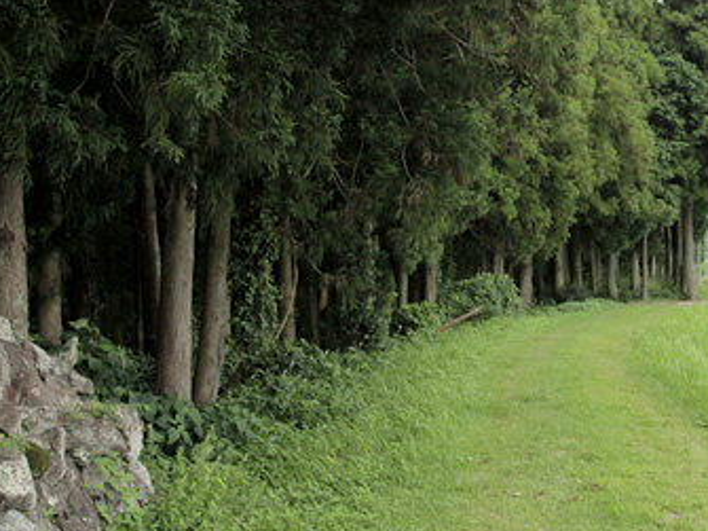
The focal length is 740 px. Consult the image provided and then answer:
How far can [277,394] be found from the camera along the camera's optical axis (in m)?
8.38

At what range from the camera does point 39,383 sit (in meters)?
4.45

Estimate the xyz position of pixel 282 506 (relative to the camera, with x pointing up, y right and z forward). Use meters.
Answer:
(-1.53, -0.41, 5.10)

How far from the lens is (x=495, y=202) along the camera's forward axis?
16765mm

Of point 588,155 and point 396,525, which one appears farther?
point 588,155

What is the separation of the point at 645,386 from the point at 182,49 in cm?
684

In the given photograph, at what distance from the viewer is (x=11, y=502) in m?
3.61

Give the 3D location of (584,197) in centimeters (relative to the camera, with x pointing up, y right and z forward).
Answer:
(186, 637, 1970)

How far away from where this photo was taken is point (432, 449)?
6371 mm

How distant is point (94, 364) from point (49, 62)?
2.77m

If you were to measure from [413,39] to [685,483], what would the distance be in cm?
473

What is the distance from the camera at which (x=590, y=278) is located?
1181 inches

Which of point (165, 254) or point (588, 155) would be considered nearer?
point (165, 254)

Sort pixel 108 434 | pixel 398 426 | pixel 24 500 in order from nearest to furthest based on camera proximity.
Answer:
pixel 24 500 → pixel 108 434 → pixel 398 426

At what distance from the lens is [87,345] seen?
7.58 m

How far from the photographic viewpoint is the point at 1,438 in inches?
153

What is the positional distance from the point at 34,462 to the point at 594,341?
35.8 ft

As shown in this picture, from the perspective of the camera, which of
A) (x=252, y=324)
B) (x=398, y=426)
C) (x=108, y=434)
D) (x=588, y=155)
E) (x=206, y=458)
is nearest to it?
(x=108, y=434)

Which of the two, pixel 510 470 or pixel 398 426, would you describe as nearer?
pixel 510 470

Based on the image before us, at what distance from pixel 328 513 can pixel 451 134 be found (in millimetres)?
4297

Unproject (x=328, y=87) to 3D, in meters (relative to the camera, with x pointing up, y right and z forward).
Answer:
(1.60, -0.19, 6.75)

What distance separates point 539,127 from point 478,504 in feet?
35.0

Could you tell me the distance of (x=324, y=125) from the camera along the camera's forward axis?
6986mm
